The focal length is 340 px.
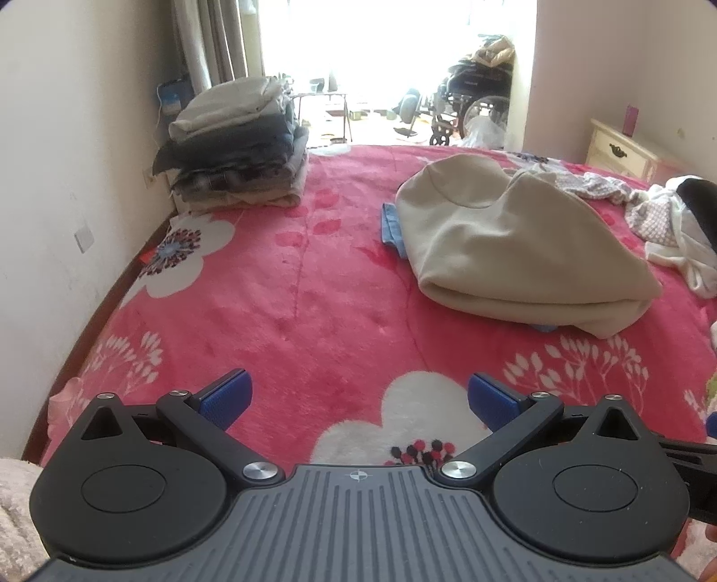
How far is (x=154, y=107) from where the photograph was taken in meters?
1.103

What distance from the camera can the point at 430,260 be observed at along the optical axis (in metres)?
0.389

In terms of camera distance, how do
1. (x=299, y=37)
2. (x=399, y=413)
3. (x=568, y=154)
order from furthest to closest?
1. (x=299, y=37)
2. (x=568, y=154)
3. (x=399, y=413)

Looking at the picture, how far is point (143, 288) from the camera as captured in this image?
44.3 cm

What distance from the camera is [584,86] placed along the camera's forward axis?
45.65 inches

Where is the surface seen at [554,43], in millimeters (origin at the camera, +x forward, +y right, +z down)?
(1083, 913, -1211)

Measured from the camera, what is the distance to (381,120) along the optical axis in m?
2.259

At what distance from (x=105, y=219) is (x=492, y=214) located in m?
1.258

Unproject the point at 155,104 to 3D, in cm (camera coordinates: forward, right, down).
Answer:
(110.2, -92.1, -84.6)

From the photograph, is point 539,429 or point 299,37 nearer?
point 539,429

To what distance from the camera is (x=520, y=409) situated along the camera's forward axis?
0.334 ft

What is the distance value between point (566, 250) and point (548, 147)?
1.516 metres

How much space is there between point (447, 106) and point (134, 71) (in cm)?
179.0

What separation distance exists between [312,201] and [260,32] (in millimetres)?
1505

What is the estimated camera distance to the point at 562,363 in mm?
325

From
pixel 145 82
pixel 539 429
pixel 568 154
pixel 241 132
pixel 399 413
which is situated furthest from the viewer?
pixel 568 154

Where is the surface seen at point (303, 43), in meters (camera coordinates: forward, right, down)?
(1.841, -0.426, -1.754)

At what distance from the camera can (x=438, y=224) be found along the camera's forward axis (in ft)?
1.466

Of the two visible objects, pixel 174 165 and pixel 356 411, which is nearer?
pixel 356 411

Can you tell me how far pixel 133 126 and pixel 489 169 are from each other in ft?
4.408

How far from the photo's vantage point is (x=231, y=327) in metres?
0.376

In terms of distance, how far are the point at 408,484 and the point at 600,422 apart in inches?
2.33

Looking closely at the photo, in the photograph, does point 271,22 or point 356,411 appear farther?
point 271,22
